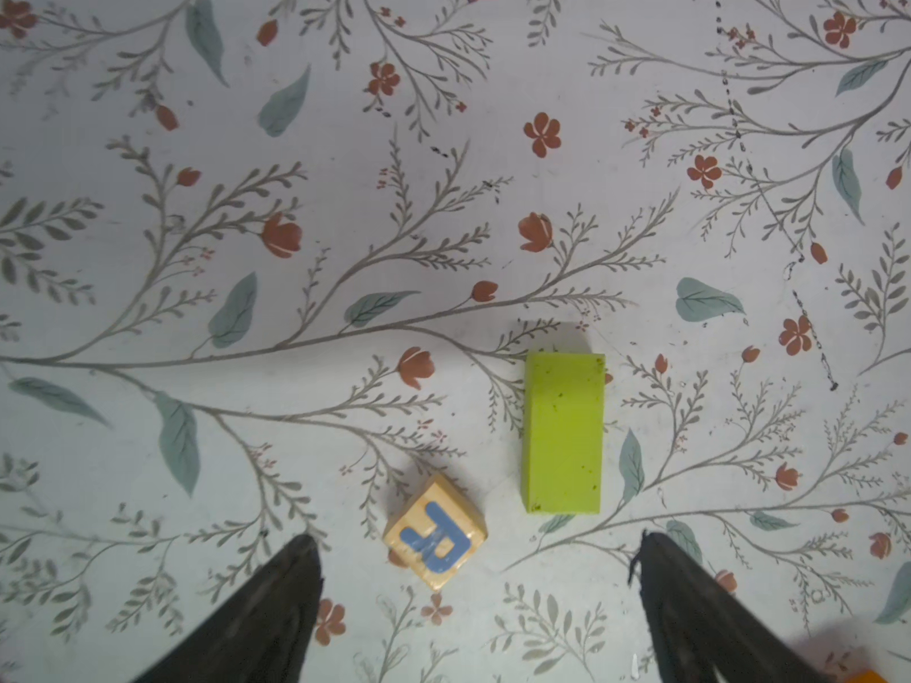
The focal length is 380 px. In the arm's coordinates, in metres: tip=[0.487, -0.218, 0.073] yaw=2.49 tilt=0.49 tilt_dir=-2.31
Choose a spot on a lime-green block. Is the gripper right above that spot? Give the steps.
Lime-green block: pixel (564, 378)
Going straight down, the gripper lands at: (473, 468)
Gap right in the picture: about 0.036 m
Gap up in the picture: about 0.037 m
Picture right, in the arm's axes = (cos(yaw), sin(yaw)) = (cos(2.49), sin(2.49)) = (-0.795, 0.606)
Picture up, in the arm's axes = (-sin(yaw), cos(yaw)) = (-0.606, -0.795)
Move = gap right * picture right + gap up * picture up = 0.036 * (-0.795, 0.606) + 0.037 * (-0.606, -0.795) = (-0.051, -0.008) m
Goal = tip + move = (0.487, -0.218) + (-0.051, -0.008) = (0.436, -0.226) m
Length of the move = sqrt((-0.051)^2 + (-0.008)^2) = 0.052 m
Lined up (within 0.02 m)? 0.052 >= 0.02, so no
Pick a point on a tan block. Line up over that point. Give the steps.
Tan block: pixel (439, 532)
Going straight down, the gripper lands at: (473, 468)
Gap right in the picture: about -0.014 m
Gap up in the picture: about -0.018 m
Picture right, in the arm's axes = (cos(yaw), sin(yaw)) = (cos(2.49), sin(2.49)) = (-0.795, 0.606)
Picture up, in the arm's axes = (-sin(yaw), cos(yaw)) = (-0.606, -0.795)
Move = gap right * picture right + gap up * picture up = -0.014 * (-0.795, 0.606) + (-0.018) * (-0.606, -0.795) = (0.022, 0.006) m
Goal = tip + move = (0.487, -0.218) + (0.022, 0.006) = (0.509, -0.212) m
Length of the move = sqrt(0.022^2 + 0.006^2) = 0.023 m
Lined up before moving (within 0.02 m)? 0.023 >= 0.02, so no
